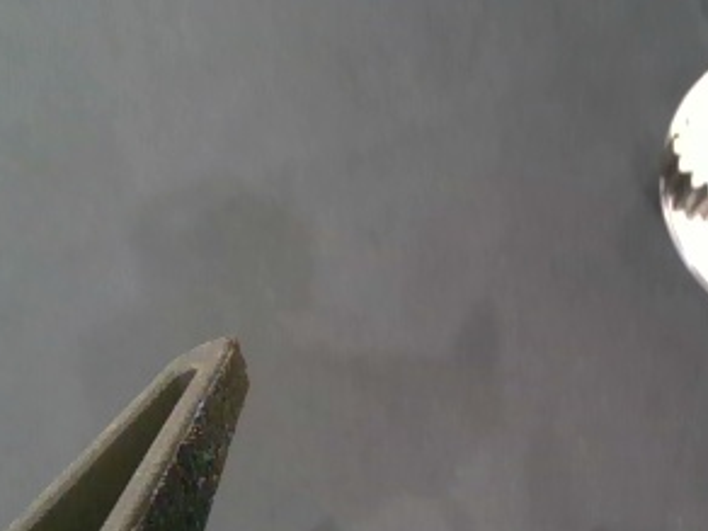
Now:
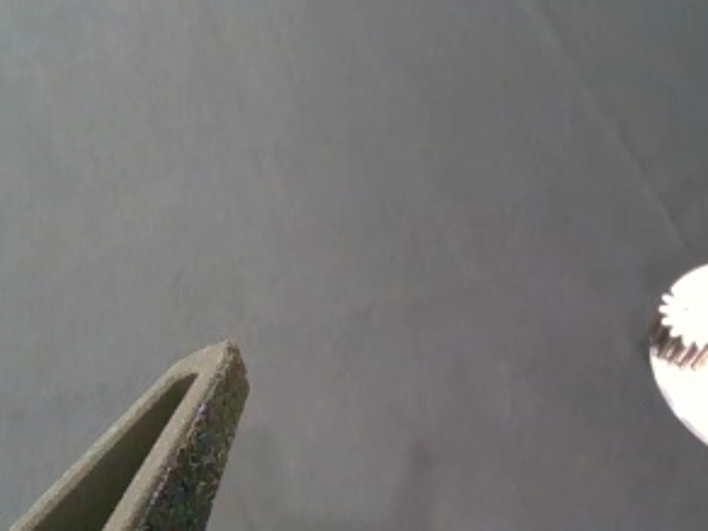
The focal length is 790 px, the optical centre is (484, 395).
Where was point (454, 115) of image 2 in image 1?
out of view
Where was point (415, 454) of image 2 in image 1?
[363, 368]
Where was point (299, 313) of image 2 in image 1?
[194, 183]
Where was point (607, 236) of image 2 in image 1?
[608, 34]
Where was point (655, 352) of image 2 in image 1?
[671, 202]
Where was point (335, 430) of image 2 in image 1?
[256, 344]
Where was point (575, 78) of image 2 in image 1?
out of view
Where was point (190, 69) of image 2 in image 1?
out of view
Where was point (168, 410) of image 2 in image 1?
on the gripper
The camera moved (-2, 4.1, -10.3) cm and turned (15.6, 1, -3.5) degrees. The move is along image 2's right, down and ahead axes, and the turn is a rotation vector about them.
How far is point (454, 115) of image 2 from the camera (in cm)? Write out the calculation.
In image 1: out of view, so can't triangulate
Depth ≈ 53.3 cm
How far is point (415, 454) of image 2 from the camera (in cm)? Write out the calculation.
In image 1: (363, 368)
Lens distortion: small
Without the rotation = (363, 368) rotated by (-15.6, -1, 3.5) degrees = (340, 579)
Shift in y = 579 - 454 = 125 px
Pixels from centre = 579 - 395 = 184 px
Depth = (focal length × move down - pixels from centre × move ahead) / shift = (790 × 4.1 - 184 × (-10.3)) / 125 = (3239 - (-1895.2)) / 125 = 5134.2 / 125 = 41.1 cm
